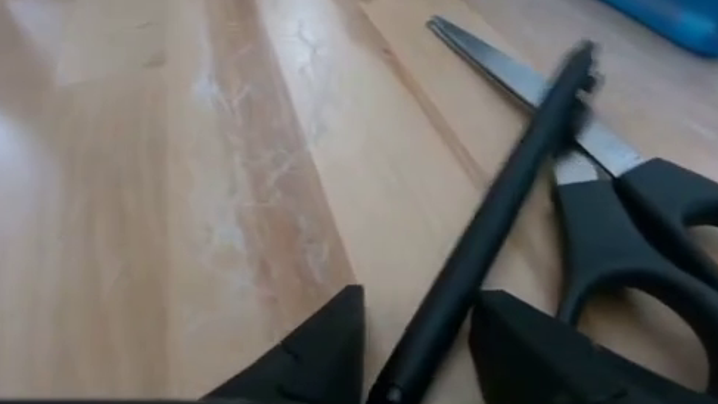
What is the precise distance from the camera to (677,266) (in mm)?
101

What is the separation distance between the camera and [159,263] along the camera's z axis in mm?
122

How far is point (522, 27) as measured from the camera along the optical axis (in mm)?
205

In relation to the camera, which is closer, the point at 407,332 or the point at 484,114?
the point at 407,332

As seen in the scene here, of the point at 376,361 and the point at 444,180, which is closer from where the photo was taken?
the point at 376,361

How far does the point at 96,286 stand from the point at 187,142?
0.185 feet

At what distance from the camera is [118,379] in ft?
0.326

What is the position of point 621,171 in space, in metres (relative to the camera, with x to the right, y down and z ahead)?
(0.070, -0.008, 0.124)

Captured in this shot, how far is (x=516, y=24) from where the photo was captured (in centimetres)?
20.7

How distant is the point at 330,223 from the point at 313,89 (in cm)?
6.5

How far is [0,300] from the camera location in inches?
4.53

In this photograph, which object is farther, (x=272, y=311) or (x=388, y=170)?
(x=388, y=170)

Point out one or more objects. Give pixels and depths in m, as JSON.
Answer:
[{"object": "pen", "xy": [488, 248], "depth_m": 0.108}]

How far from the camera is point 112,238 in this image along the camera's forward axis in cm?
12.9

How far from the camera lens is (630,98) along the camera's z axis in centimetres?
16.4

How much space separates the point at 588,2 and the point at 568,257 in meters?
0.170

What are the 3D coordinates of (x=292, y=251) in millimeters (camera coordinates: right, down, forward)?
(-17, 13, 123)

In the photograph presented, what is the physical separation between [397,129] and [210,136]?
61mm
